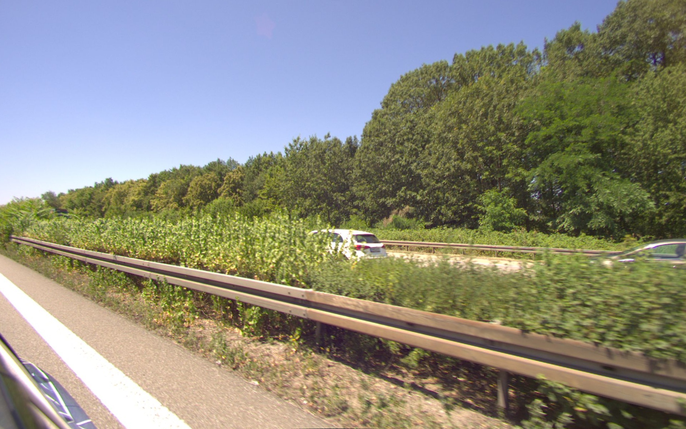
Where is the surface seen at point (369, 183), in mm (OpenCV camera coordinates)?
(3645, -3304, 40403)

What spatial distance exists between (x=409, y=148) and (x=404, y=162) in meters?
1.72

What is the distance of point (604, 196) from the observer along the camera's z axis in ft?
69.2

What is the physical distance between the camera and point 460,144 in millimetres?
29543

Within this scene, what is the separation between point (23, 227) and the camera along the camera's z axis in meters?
15.2

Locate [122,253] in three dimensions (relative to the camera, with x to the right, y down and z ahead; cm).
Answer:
(-460, 83, 760)

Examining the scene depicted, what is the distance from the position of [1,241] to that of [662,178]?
121 ft

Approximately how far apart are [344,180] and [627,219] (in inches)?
1222

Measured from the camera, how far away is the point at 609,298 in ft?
6.64

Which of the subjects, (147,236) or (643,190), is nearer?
(147,236)

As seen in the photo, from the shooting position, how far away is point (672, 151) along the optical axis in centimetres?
1991

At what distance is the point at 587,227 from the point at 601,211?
1266 millimetres

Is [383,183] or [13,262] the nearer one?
[13,262]

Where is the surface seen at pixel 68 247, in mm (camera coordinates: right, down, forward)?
(-8111, 993, 10746)

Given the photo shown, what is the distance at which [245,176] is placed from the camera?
67727 mm

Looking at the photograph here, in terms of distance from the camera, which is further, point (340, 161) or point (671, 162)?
point (340, 161)

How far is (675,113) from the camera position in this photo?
20.7m

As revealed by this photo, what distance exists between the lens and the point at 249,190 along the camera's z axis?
6592 cm

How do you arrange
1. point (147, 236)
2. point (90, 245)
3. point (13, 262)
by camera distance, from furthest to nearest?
1. point (13, 262)
2. point (90, 245)
3. point (147, 236)

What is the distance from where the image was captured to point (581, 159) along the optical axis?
22207 millimetres

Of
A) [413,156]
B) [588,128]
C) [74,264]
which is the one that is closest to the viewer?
[74,264]

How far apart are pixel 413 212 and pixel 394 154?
7210 millimetres

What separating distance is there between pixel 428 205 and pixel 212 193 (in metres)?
51.4
